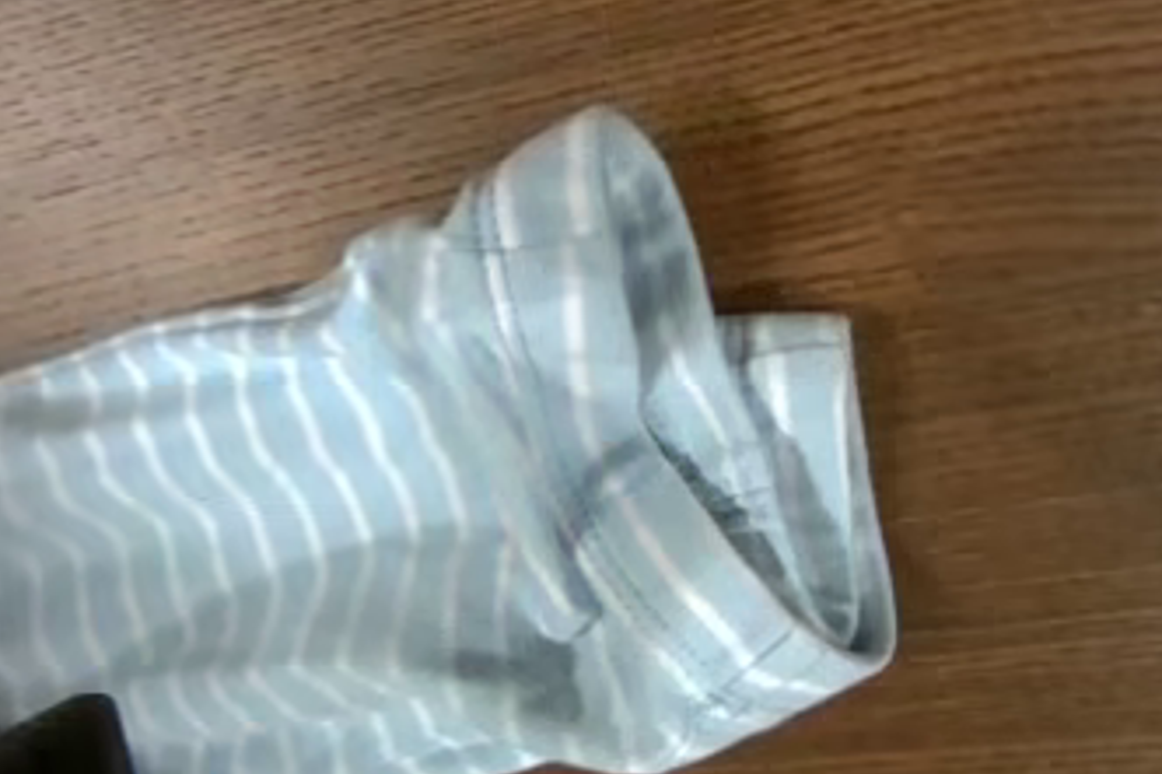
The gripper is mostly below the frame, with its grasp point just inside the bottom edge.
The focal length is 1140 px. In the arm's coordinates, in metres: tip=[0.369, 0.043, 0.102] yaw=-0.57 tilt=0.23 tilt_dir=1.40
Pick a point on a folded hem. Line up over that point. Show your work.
Folded hem: at (642, 446)
Spot straight below the gripper: (759, 416)
Offset right in the image ≈ -0.019 m
Offset up in the image ≈ -0.005 m
Image right, in the arm's axes = (cos(yaw), sin(yaw)) = (cos(-0.57), sin(-0.57)) = (0.842, -0.540)
Image up, in the arm's axes = (-sin(yaw), cos(yaw)) = (0.540, 0.842)
Move = offset right * image right + offset up * image up = -0.019 * (0.842, -0.540) + (-0.005) * (0.540, 0.842) = (-0.019, 0.006) m
New position = tip + move = (0.369, 0.043) + (-0.019, 0.006) = (0.350, 0.049) m
Distance to move = sqrt((-0.019)^2 + 0.006^2) = 0.01992 m
Lined up before the move (within 0.02 m)? 0.01992 < 0.02, so yes
